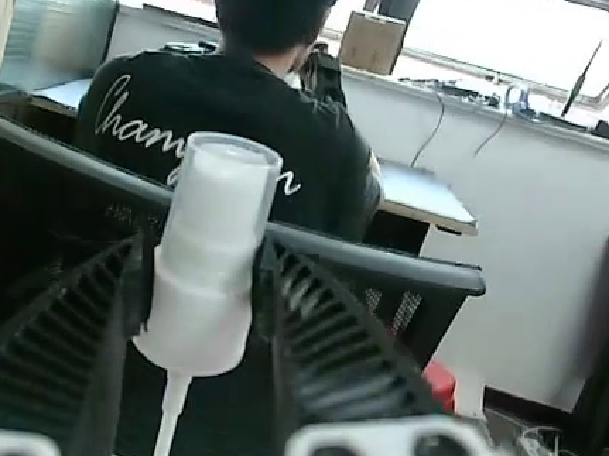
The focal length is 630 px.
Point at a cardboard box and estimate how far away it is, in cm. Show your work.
Position in the image: (373, 38)
Endpoints: (344, 36), (400, 49)
Size in the image = sqrt((400 - 344)^2 + (49 - 36)^2) = 57 px
True size: about 17.3 cm
Distance from the camera = focal length * true size / size in the image = 630 * 17.3 / 57 = 191.2 cm
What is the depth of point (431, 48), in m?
1.991
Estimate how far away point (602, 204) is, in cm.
186.7
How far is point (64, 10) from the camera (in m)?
1.601
